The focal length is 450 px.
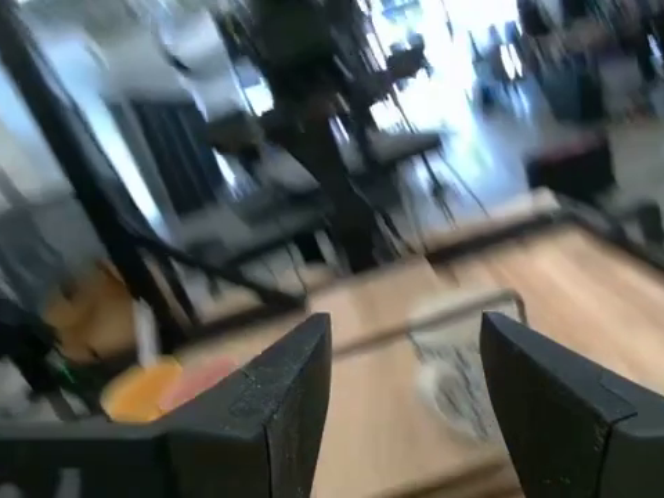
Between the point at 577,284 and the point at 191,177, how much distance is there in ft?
10.789

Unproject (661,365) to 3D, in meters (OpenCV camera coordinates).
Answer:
(0.318, 0.113, 0.403)

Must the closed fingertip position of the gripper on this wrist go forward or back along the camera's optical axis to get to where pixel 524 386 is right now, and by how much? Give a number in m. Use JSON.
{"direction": "back", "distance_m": 0.029}

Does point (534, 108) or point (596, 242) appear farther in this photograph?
point (534, 108)

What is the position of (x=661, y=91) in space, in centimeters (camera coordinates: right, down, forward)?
(275.9, -131.5, 350.8)

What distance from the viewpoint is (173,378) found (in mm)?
517

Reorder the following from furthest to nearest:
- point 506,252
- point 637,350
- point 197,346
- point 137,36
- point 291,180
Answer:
point 137,36 → point 291,180 → point 197,346 → point 506,252 → point 637,350

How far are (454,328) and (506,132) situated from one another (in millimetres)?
4049

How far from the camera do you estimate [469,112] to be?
3.960 meters

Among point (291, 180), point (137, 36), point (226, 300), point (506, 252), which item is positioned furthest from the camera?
point (137, 36)

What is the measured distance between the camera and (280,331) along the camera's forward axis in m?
0.711

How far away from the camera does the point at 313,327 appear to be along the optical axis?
0.313 ft

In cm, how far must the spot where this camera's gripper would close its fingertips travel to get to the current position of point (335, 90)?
28.0

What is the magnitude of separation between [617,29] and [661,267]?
3.990 m

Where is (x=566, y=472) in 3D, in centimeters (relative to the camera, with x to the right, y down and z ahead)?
(3.6, 3.5, 6.6)

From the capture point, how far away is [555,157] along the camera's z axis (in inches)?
95.09

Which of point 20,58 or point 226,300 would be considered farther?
point 226,300

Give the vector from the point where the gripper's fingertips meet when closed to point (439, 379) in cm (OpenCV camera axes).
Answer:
(5.5, 7.1, 19.6)

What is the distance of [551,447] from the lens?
0.231 ft

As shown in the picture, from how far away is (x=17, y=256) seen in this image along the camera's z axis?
1406mm

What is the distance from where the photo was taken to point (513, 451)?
0.085m

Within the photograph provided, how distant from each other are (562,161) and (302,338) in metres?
2.720

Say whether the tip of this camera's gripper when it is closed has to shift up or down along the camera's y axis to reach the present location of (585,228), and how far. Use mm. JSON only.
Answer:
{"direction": "up", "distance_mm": 51}

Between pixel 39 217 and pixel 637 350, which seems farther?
pixel 39 217

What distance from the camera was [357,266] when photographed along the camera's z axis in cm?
76.2

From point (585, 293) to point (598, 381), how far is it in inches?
21.73

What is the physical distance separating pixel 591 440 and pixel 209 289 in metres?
0.856
